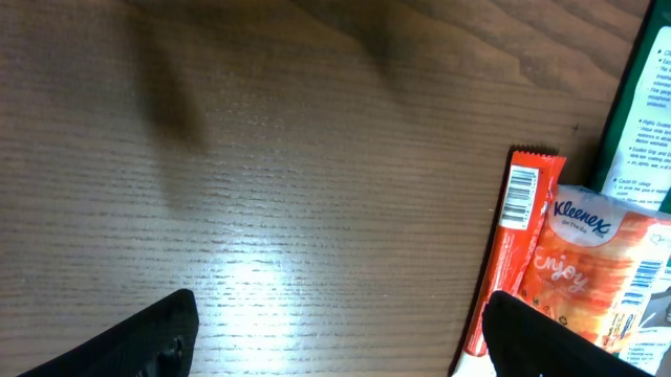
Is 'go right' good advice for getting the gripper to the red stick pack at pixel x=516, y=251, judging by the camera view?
yes

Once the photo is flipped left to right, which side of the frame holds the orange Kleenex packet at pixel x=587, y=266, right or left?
left

